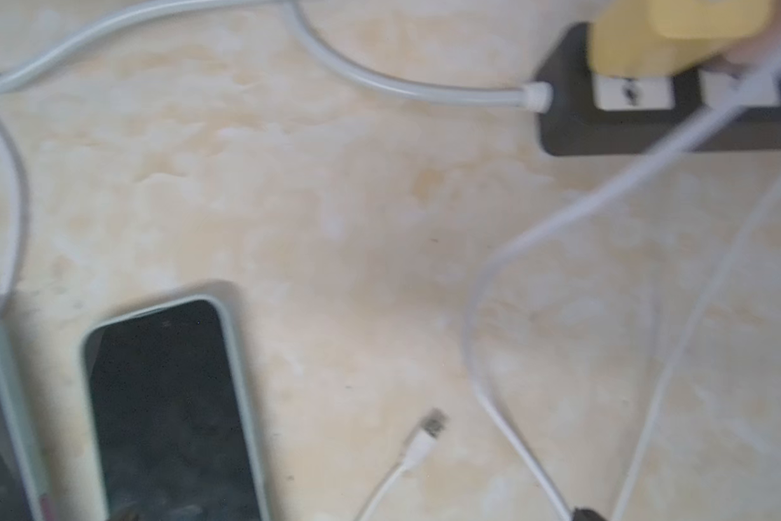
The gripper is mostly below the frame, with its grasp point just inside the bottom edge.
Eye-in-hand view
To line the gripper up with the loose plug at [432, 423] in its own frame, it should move 3.0 centimeters to the right and 6.5 centimeters down.
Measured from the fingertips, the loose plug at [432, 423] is 11.6 centimeters away.
